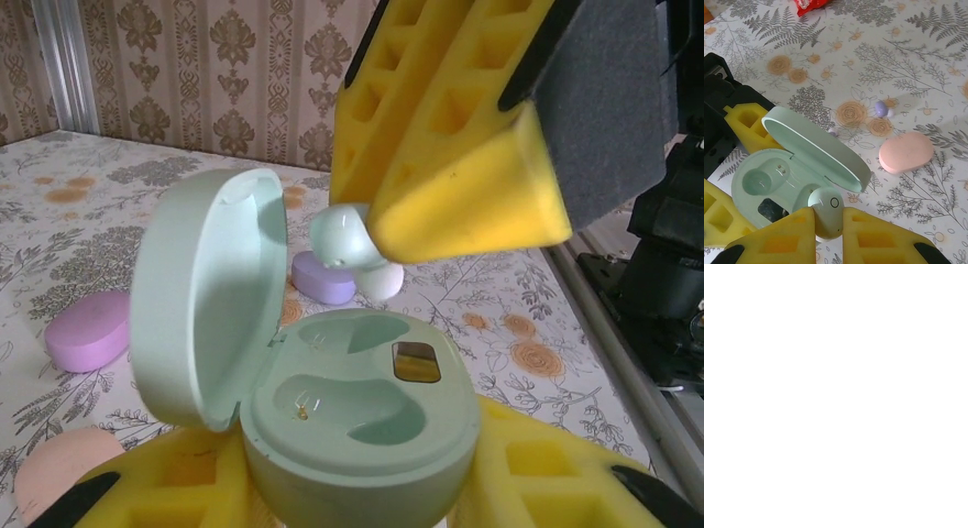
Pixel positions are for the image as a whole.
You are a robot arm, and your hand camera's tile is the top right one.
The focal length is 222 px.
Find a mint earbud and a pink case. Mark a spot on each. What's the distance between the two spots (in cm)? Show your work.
Mint earbud: at (826, 211), depth ≈ 8.7 cm
Pink case: at (905, 152), depth ≈ 24.0 cm
Offset across the image ≈ 8.8 cm
Depth offset = 24.0 - 8.7 = 15.3 cm
Straight-line distance = sqrt(offset across the image^2 + depth offset^2) = sqrt(8.8^2 + 15.3^2) = 17.7 cm
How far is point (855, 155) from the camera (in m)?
0.092
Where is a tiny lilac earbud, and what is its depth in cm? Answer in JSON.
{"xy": [881, 108], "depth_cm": 28.1}
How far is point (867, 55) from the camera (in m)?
0.337
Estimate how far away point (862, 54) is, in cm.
33.9
